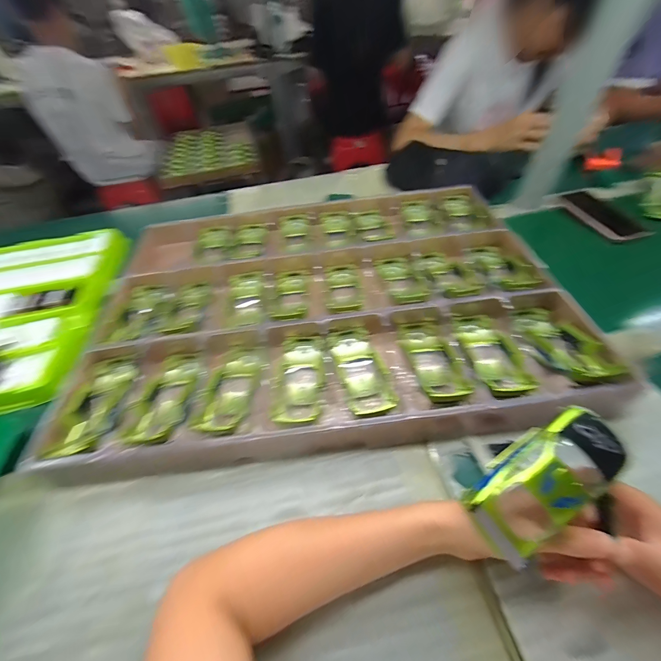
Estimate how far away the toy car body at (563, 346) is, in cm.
36.6
